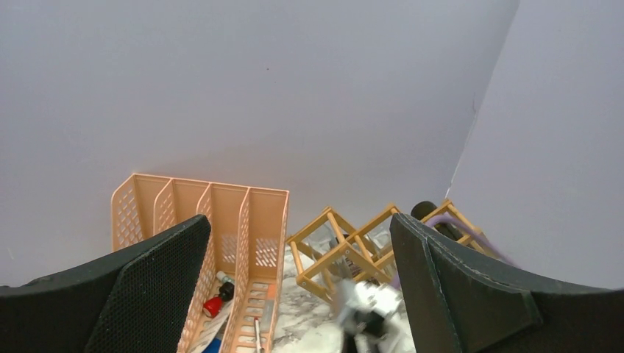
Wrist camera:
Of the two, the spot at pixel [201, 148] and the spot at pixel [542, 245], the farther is the spot at pixel [542, 245].
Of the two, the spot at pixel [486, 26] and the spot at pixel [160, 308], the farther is the spot at pixel [486, 26].
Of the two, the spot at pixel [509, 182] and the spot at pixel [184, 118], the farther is the spot at pixel [509, 182].
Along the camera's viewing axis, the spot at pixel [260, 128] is 70.4 centimetres out.
